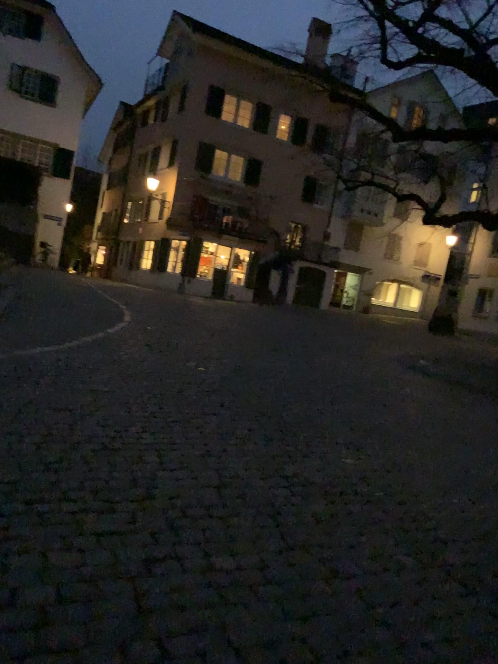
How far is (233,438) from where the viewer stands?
4410 millimetres

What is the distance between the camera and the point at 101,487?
302 centimetres

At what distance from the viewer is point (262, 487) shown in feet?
11.4

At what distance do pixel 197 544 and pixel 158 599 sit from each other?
474 mm

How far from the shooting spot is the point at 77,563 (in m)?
2.25

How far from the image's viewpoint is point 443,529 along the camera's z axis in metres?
3.34

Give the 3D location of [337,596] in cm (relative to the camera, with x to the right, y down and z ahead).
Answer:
(38, 117, 236)

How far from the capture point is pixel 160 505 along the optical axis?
293 cm

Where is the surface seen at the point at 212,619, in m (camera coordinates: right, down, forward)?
(-0.13, 1.10, 2.05)

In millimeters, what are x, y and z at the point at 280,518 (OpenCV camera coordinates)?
(178, 1079, 3051)

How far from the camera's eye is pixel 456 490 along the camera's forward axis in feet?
13.5

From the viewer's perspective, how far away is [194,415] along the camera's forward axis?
490 cm

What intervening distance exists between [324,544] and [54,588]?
1.38 metres

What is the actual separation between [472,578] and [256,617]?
126 centimetres

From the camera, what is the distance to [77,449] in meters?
3.54
